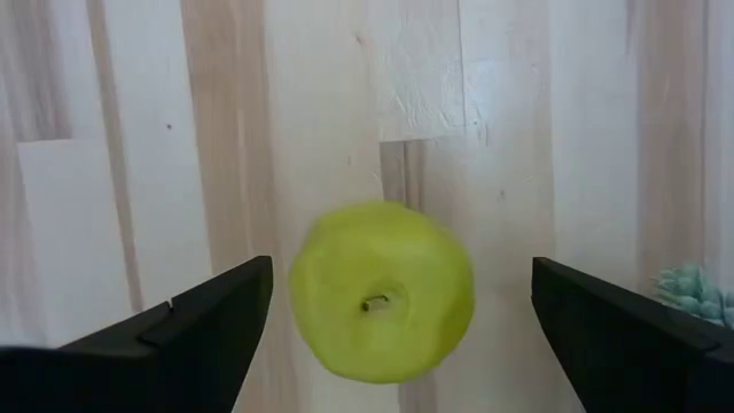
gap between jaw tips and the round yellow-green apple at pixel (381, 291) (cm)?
Approx. 2.0 centimetres
